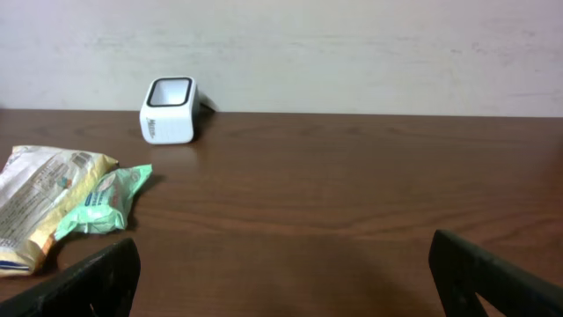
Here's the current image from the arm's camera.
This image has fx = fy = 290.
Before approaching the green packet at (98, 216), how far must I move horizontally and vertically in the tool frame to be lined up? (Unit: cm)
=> left: 19.4 centimetres / down: 11.3 centimetres
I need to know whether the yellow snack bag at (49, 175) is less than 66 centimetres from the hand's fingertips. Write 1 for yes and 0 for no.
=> 1
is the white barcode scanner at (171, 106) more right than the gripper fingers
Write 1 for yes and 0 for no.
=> 0
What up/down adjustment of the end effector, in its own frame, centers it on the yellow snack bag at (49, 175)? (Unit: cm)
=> down: 8.5 centimetres
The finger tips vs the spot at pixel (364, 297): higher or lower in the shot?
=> higher
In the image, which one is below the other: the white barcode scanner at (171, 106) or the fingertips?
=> the fingertips
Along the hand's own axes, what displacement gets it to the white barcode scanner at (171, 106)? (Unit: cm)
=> left: 18.4 centimetres / down: 4.9 centimetres / forward: 39.8 centimetres
